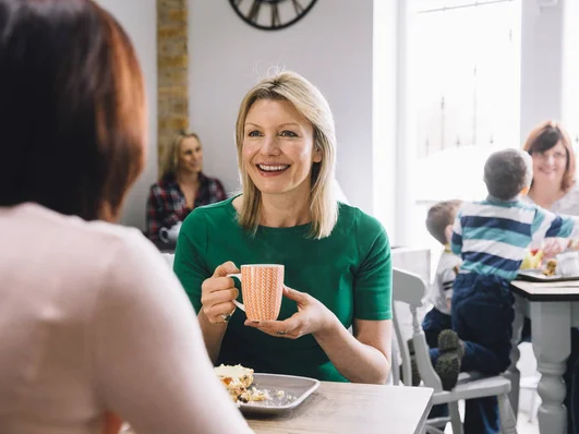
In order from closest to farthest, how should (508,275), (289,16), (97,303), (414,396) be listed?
(97,303)
(414,396)
(508,275)
(289,16)

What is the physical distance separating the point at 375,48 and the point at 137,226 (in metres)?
2.05

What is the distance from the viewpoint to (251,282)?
117cm

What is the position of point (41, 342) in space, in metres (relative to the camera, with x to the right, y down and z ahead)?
(-0.16, 0.08, 0.46)

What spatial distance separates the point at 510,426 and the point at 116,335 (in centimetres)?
231

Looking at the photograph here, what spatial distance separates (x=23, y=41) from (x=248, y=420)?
2.40ft

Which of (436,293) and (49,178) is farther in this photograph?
(436,293)

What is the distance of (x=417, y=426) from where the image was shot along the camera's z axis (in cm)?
103

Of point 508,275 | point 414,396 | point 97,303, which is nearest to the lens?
point 97,303

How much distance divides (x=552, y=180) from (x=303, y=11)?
194 cm

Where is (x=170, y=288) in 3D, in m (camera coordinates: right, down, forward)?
(-0.08, 0.05, 0.48)

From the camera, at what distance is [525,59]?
4096 mm

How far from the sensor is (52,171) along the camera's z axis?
507 millimetres

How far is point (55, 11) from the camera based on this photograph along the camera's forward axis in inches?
20.0

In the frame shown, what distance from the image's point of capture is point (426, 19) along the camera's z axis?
450 cm

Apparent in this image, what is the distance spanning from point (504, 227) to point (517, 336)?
1.51ft

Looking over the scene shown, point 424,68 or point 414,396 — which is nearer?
point 414,396

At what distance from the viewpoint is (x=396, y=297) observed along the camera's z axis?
2.40 m

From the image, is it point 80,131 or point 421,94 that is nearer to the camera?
point 80,131

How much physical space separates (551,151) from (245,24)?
222 cm

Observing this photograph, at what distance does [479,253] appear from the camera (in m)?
2.92

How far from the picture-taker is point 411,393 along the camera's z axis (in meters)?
1.19

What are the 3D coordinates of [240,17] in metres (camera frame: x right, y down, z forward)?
(-0.33, -1.34, 4.66)
